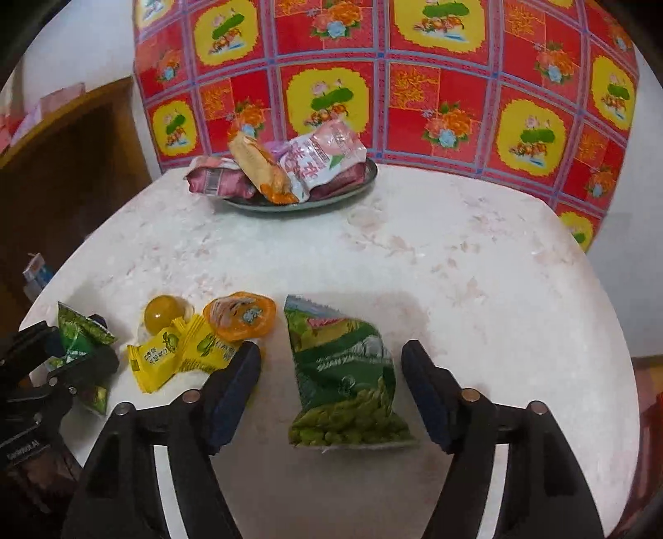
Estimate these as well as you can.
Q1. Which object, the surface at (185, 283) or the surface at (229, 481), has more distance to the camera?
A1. The surface at (185, 283) is deeper.

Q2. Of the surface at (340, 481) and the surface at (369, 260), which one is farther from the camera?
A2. Farther: the surface at (369, 260)

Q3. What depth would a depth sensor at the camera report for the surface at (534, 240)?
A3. The surface at (534, 240) sits about 18cm away.

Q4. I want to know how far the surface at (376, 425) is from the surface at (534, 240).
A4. They're about 22cm apart.

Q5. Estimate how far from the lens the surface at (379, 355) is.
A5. About 10cm.

